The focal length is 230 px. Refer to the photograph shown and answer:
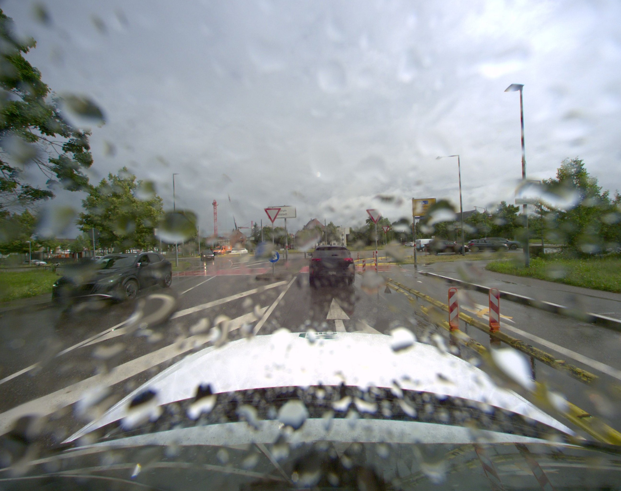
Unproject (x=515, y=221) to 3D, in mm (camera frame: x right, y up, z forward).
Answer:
(45831, 5136, 53168)

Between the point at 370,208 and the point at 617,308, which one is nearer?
the point at 617,308

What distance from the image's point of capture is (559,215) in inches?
536

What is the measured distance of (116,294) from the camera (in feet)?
24.7

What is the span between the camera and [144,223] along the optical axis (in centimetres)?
2616

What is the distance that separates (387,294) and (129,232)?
31545mm

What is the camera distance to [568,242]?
44.7ft

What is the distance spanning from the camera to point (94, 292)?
7.34 metres

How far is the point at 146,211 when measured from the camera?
26426 mm

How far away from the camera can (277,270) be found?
14.8 meters

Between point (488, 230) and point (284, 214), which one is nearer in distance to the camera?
point (284, 214)

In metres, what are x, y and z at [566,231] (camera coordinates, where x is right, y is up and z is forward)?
(14.08, 0.71, 13.01)

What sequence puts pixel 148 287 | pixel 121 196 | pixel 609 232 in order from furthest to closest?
pixel 121 196
pixel 609 232
pixel 148 287

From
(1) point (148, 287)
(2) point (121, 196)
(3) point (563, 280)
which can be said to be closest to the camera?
(3) point (563, 280)

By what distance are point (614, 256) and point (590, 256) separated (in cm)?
136

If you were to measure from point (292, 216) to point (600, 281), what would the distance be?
13.3 m

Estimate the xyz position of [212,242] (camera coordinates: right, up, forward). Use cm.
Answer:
(-2989, 32, 6785)

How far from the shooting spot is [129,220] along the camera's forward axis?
26259mm

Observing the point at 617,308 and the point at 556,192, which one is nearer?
the point at 617,308

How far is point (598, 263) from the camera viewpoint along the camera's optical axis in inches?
420

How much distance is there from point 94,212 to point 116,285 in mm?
29468

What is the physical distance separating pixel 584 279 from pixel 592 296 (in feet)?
5.40

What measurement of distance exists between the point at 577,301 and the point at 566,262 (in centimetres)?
767
